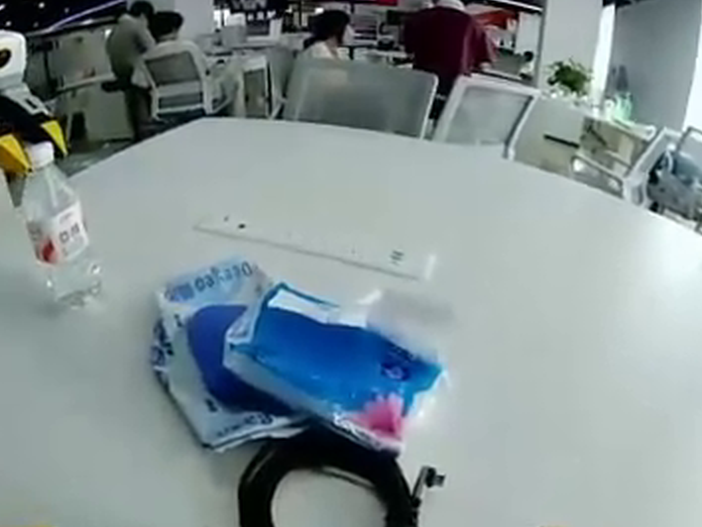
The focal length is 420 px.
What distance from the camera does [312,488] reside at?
24.4 centimetres

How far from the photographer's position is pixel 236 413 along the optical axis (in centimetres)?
27.3

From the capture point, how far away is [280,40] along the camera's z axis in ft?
11.775

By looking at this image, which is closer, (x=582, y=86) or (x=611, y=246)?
(x=611, y=246)

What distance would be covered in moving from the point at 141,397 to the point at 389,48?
3626 mm

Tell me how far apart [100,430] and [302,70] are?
3.977 feet

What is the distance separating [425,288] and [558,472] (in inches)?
9.44

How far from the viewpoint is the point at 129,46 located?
2886 millimetres

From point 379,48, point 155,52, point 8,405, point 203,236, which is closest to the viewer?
point 8,405

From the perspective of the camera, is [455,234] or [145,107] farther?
[145,107]

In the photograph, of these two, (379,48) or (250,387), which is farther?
(379,48)

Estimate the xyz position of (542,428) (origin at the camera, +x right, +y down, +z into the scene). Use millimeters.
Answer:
(163, 126, 301)

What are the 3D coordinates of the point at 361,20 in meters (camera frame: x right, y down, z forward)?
(0.168, -2.130, 3.217)

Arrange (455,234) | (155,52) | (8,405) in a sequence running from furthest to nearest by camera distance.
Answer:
(155,52) → (455,234) → (8,405)

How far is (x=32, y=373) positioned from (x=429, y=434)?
360 millimetres

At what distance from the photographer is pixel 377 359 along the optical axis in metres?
0.283

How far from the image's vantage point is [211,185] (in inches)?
26.67

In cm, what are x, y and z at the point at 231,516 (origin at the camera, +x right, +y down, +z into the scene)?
(-7.3, 15.8, 22.1)

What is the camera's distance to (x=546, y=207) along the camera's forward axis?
72.4cm

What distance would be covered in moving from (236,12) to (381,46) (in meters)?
1.515

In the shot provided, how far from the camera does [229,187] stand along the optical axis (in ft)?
2.193

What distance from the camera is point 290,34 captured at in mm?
3558

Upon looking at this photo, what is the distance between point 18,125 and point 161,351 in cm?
26.9
